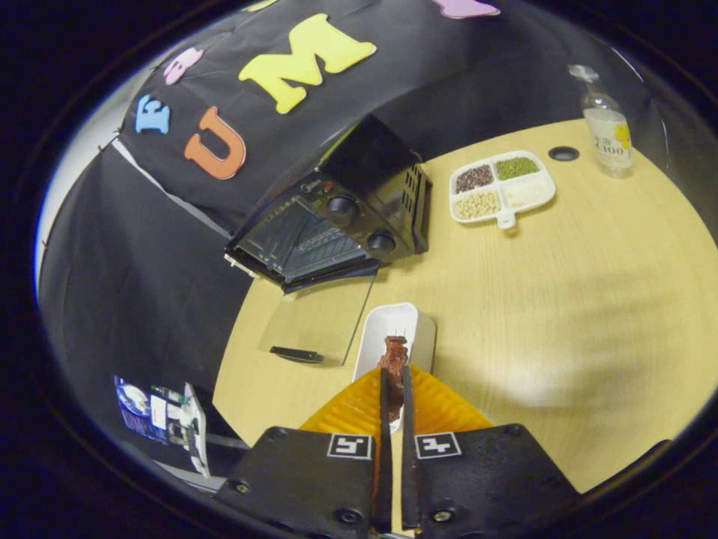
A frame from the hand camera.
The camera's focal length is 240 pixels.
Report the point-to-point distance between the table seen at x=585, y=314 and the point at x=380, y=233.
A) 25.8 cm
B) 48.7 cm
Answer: A
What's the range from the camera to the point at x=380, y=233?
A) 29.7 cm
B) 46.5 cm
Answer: A
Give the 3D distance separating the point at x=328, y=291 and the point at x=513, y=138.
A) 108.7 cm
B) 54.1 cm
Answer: B
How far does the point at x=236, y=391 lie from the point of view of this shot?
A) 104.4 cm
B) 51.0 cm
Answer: B
